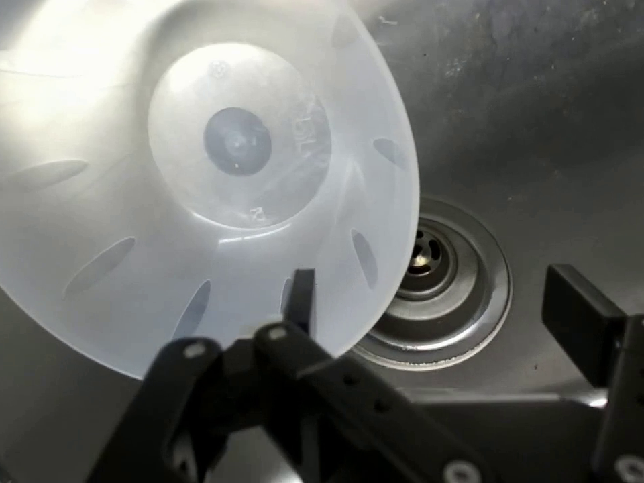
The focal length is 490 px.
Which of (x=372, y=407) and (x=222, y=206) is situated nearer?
(x=372, y=407)

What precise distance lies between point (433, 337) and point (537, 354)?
61 mm

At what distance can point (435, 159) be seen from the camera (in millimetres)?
252

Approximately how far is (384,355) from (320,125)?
15.5 centimetres

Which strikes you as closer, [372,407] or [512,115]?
[372,407]

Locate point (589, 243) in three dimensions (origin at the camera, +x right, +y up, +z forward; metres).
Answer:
(0.140, -0.001, 0.251)

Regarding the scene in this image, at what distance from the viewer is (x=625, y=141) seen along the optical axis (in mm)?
227

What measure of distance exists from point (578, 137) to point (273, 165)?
0.15 meters

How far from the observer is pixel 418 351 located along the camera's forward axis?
312mm

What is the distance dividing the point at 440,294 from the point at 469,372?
0.05 m

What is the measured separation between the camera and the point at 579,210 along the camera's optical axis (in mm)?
244

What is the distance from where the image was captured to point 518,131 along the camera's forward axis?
0.24m

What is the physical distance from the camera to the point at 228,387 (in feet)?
0.36

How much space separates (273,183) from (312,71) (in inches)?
2.54

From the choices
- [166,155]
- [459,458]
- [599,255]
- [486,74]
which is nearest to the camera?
[459,458]

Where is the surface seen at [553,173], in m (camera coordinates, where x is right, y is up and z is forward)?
(0.116, 0.034, 0.240)

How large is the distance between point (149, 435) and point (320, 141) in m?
0.19

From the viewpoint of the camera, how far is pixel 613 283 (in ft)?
0.84

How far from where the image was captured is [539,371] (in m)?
0.29

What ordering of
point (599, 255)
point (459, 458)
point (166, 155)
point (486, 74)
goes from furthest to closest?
point (166, 155)
point (599, 255)
point (486, 74)
point (459, 458)

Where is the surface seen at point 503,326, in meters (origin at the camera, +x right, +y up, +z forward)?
(0.108, -0.050, 0.288)

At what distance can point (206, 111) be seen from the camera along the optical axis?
0.26m

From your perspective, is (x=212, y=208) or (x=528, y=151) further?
(x=212, y=208)
